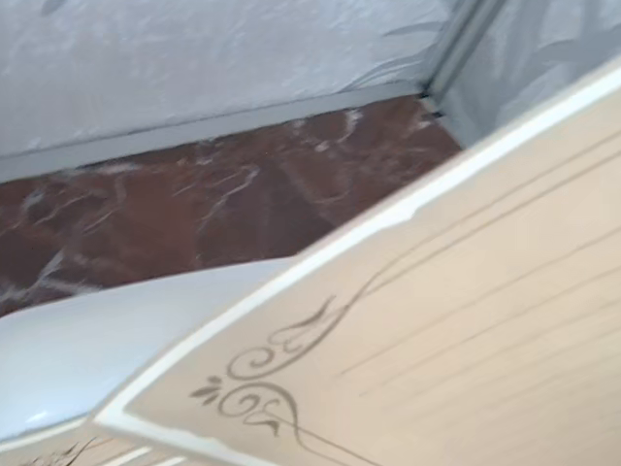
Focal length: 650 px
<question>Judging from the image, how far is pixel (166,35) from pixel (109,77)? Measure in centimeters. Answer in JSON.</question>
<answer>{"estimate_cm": 5.2}</answer>
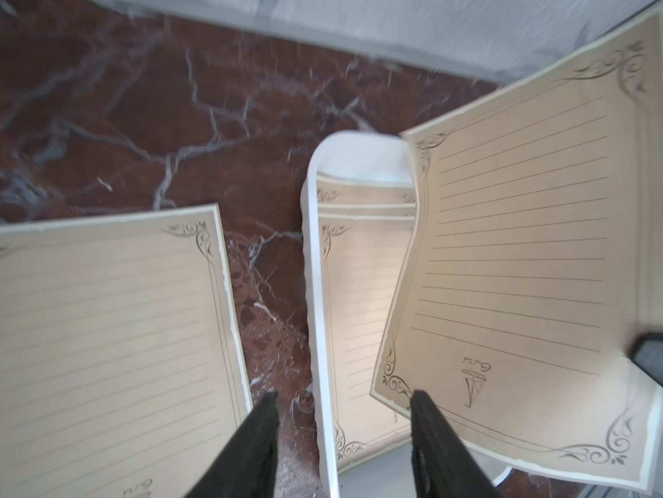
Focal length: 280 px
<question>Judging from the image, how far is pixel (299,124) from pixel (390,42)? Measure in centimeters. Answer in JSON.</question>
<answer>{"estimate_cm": 22.0}</answer>
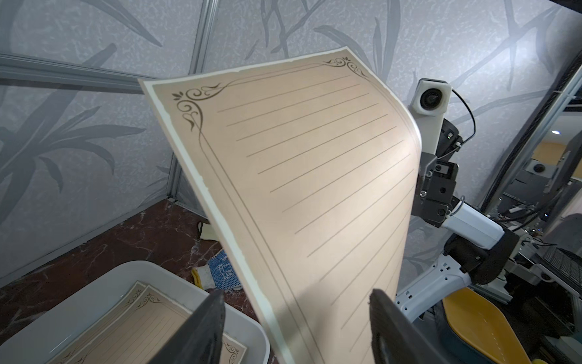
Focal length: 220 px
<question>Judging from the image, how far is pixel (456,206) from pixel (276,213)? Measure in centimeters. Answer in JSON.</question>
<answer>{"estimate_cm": 41.2}</answer>
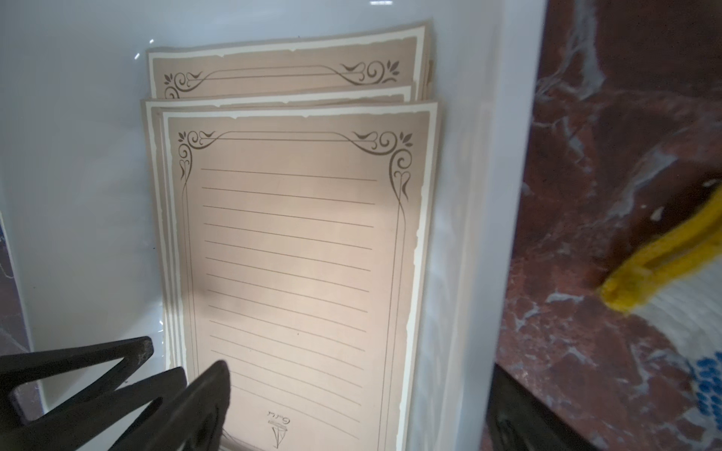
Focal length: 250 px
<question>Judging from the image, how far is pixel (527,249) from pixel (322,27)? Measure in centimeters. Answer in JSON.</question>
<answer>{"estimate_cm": 15.0}</answer>
